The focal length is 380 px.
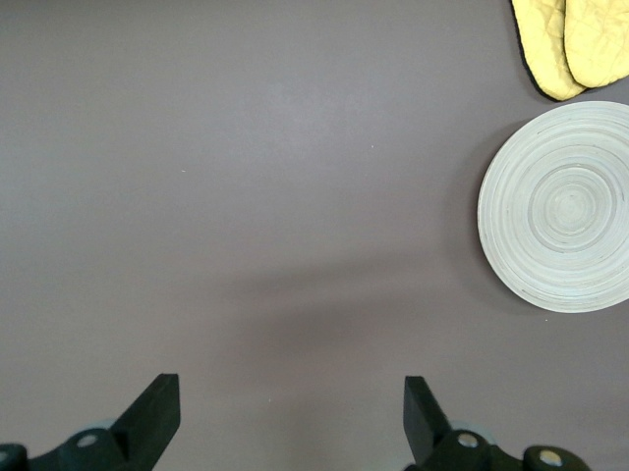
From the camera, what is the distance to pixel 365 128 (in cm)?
54.6

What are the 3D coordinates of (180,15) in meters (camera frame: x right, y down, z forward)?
(-0.191, -0.314, 0.526)

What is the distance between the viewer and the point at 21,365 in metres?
0.61

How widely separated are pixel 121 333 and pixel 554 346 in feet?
2.24

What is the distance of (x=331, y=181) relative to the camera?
55.7 centimetres

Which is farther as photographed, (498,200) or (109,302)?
(109,302)

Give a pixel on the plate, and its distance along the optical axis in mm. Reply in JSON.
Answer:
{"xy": [560, 206], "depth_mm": 553}

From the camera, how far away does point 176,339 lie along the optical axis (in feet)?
1.96

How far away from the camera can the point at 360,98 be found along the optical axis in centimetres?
54.1

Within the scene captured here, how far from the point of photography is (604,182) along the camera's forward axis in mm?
546

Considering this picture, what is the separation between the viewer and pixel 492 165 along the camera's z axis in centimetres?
52.6

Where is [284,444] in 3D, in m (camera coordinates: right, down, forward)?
(-0.054, 0.338, 0.623)

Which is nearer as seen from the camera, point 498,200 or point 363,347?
point 498,200

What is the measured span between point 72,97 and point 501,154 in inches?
24.21

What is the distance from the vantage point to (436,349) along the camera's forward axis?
1.958 feet

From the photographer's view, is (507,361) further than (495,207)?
Yes

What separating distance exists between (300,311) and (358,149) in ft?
0.85

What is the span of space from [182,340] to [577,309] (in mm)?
601
